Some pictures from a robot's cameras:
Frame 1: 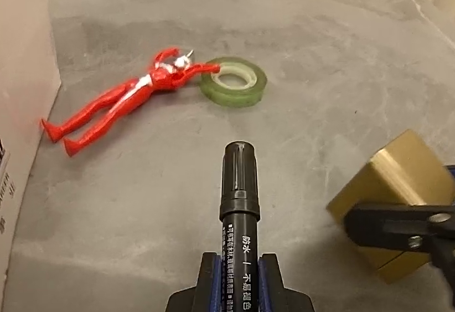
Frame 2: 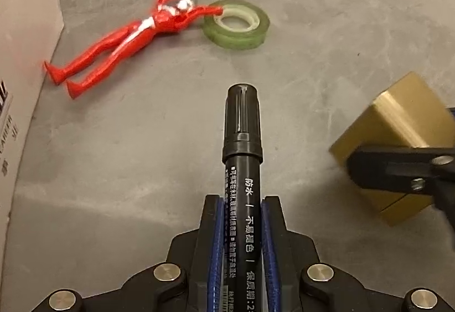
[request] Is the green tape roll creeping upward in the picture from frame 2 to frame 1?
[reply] No.
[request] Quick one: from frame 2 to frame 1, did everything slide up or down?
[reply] Down.
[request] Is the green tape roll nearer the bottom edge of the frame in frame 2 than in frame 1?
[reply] No.
